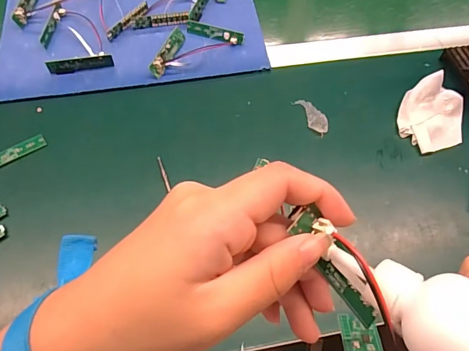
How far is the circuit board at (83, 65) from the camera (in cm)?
51.2
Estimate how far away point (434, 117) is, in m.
0.470
